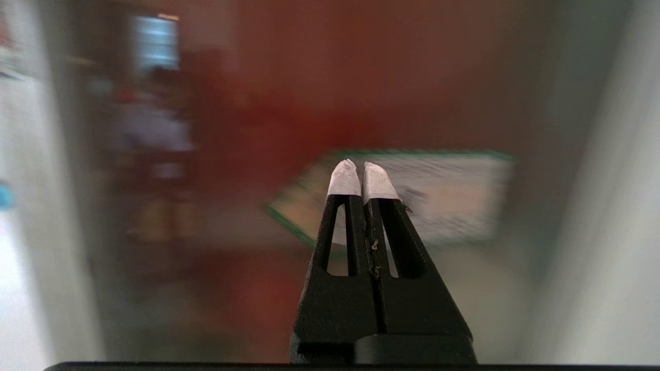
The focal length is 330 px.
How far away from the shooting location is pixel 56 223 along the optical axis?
29.7cm

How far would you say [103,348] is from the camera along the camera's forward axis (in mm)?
357

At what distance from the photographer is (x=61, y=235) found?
0.993 ft

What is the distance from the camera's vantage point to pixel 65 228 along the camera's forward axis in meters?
0.304
